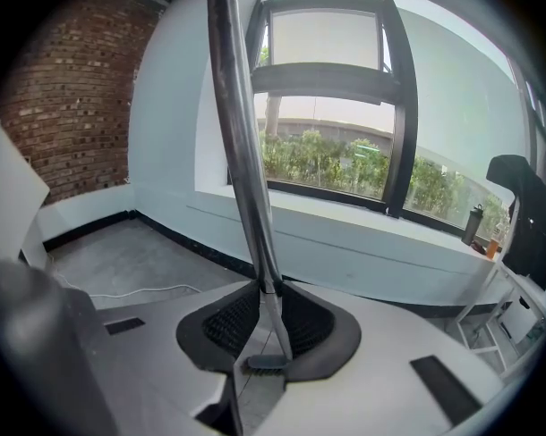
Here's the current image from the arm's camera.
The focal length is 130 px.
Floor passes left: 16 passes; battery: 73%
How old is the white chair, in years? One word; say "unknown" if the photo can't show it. Unknown
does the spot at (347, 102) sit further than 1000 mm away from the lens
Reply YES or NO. NO
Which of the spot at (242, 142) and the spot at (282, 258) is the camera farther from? The spot at (282, 258)
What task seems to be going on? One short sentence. The gripper seems to be holding or reaching for a metal pole.
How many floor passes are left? 16 passes
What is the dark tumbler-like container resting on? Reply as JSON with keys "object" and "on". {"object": "dark container", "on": "windowsill"}
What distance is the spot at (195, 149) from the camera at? Around 507 mm
